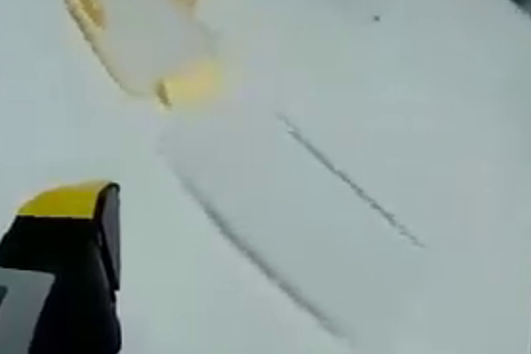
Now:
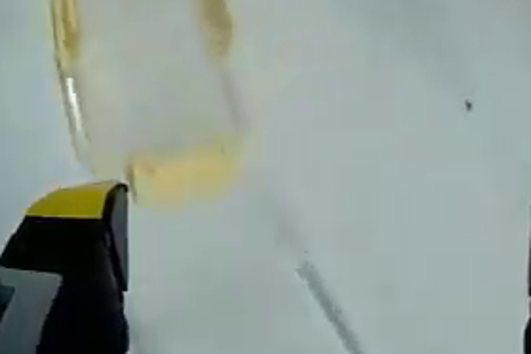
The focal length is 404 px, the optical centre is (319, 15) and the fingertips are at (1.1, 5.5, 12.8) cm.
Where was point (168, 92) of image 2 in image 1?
[168, 39]
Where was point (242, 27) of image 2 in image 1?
out of view
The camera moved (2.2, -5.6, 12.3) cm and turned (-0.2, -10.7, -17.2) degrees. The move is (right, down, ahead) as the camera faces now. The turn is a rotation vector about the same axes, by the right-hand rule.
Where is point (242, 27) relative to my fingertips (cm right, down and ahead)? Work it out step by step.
Match in image 1: out of view, so can't triangulate
Estimated depth ≈ 29.9 cm
Right of the camera = (x − centre x) × depth ÷ focal length = (242 − 319) × 29.9 ÷ 404 = -5.7 cm
Down from the camera = (y − centre y) × depth ÷ focal length = (27 − 15) × 29.9 ÷ 404 = 0.9 cm
Offset = (right, down, depth) − fingertips = (-5.7, 0.9, 29.9) − (1.1, 5.5, 12.8) = (-6.8, -4.6, 17.1) cm
Is that point where the fingertips would close? no
